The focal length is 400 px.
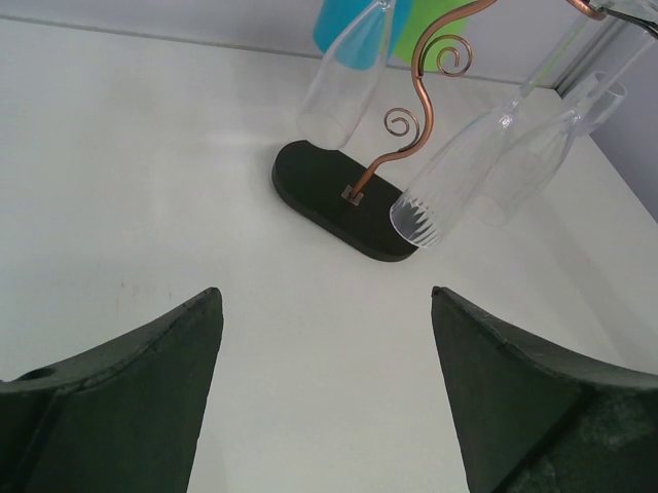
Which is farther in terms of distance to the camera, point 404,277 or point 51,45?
point 51,45

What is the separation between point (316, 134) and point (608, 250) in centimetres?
56.3

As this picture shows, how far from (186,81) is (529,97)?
0.716 m

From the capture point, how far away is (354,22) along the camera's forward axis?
0.298 m

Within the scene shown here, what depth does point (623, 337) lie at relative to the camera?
1.826 ft

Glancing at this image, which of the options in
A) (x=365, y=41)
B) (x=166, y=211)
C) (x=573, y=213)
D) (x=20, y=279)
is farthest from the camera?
(x=573, y=213)

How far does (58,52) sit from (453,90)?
2.191 feet

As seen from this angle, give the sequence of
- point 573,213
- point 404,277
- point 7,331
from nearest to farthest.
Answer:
point 7,331, point 404,277, point 573,213

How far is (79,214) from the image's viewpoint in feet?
1.388

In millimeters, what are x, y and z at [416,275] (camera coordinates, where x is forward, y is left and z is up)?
(510, -108, -36)

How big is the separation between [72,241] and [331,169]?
0.315m

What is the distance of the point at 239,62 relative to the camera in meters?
0.643

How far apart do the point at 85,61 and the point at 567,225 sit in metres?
0.772

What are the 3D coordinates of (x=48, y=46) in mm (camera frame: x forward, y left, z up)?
(543, 388, 275)

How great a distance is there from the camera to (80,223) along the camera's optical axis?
0.419 m

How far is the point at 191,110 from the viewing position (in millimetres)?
555

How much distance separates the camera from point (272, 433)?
0.363 meters

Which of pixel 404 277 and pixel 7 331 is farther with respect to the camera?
pixel 404 277

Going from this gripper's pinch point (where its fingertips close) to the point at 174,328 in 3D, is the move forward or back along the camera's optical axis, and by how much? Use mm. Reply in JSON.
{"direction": "back", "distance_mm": 46}

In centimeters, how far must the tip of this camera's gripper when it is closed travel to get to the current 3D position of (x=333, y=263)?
33.4

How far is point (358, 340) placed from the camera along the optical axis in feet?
1.436

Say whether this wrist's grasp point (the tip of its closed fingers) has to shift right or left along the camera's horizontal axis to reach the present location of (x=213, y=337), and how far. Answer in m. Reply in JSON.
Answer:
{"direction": "left", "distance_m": 0.038}

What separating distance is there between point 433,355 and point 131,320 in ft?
1.052

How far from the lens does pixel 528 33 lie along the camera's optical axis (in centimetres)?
81.1

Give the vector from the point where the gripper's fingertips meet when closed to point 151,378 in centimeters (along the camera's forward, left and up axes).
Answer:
(-5.9, 3.9, -1.1)

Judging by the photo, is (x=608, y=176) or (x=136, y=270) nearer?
(x=136, y=270)

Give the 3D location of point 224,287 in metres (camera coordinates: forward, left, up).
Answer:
(0.426, 0.114, -0.042)
